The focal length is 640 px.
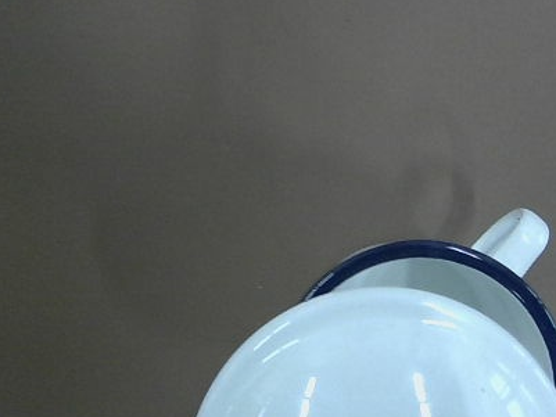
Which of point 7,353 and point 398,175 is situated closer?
point 398,175

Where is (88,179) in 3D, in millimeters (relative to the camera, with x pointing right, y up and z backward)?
(-98, 15, -346)

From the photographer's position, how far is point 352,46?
1.084 feet

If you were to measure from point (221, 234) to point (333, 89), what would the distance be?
9.5 cm

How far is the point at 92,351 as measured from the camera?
34.6cm

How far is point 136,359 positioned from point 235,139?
0.410ft

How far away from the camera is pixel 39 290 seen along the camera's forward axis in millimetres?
349

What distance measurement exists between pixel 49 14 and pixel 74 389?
19.5 centimetres

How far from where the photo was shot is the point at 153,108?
342 mm

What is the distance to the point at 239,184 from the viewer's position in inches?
13.30

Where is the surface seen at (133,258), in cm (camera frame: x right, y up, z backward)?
(-7.4, -2.6, -34.4)

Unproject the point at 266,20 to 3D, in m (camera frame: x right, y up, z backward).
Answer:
(-0.006, 0.098, -0.335)

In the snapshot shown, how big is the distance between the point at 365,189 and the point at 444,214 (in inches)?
1.69

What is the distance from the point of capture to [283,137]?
13.19 inches

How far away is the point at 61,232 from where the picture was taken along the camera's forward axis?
13.67 inches

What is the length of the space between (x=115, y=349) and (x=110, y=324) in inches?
0.52

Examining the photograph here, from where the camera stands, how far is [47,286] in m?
0.35

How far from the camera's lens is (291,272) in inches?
13.23

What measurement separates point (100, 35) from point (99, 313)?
0.474 ft

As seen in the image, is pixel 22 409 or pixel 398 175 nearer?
pixel 398 175
